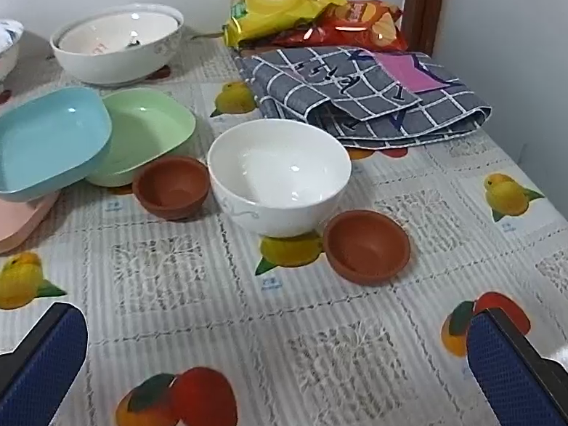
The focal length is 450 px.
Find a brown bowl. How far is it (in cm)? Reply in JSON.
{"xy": [367, 248], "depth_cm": 37.2}
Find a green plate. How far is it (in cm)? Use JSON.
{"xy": [149, 123], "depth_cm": 51.0}
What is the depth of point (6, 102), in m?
0.547
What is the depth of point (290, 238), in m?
0.389
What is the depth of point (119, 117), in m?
0.511
